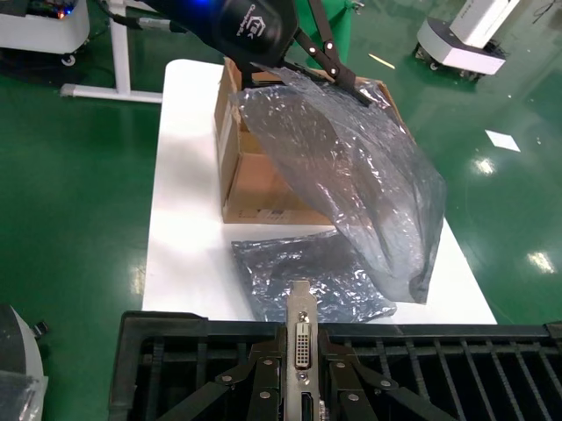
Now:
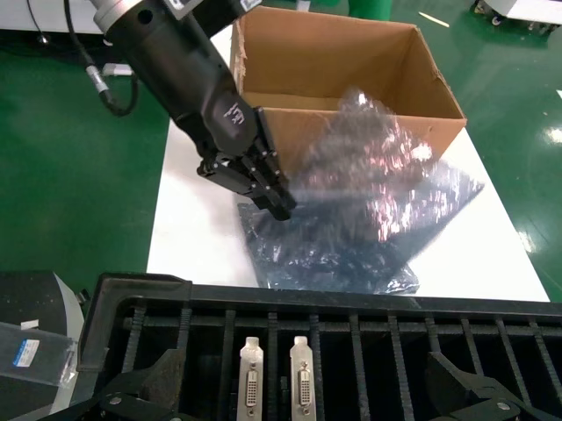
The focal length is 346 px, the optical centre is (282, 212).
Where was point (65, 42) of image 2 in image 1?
[21, 59]
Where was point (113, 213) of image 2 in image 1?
[72, 240]
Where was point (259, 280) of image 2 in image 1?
[255, 312]
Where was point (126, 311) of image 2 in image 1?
[145, 348]
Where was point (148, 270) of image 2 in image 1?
[144, 305]
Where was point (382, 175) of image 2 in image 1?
[362, 217]
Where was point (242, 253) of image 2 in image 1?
[236, 288]
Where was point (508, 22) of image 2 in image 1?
[444, 68]
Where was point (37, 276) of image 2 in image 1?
out of view
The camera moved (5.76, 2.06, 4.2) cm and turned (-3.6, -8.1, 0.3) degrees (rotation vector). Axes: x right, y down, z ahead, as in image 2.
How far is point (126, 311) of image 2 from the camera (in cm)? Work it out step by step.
In image 1: (145, 348)
Lens distortion: small
Without the rotation = (145, 348) rotated by (3.6, 8.1, -0.3) degrees = (202, 319)
Disparity in x = 202 - 126 = 76 px
Pixels from centre = 202 - 282 = -80 px
Depth = (focal length · move right - pixels from centre · move ahead) / disparity = (346 · 5.76 - (-80) · 4.2) / 76 = (1992.96 - (-336)) / 76 = 2328.96 / 76 = 30.6 cm
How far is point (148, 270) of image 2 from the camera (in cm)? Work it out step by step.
In image 1: (144, 305)
Lens distortion: small
Without the rotation = (144, 305) rotated by (3.6, 8.1, -0.3) degrees = (200, 279)
Disparity in x = 200 - 148 = 52 px
Pixels from centre = 200 - 282 = -82 px
Depth = (focal length · move right - pixels from centre · move ahead) / disparity = (346 · 5.76 - (-82) · 4.2) / 52 = (1992.96 - (-344.4)) / 52 = 2337.36 / 52 = 44.9 cm
